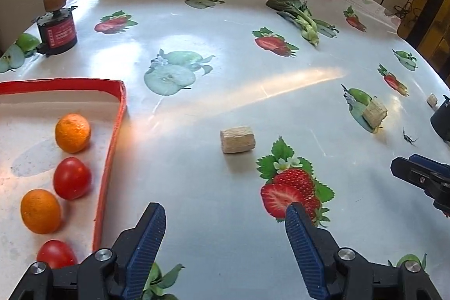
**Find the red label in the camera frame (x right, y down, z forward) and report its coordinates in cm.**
(-23.0, -15.7, 25.8)

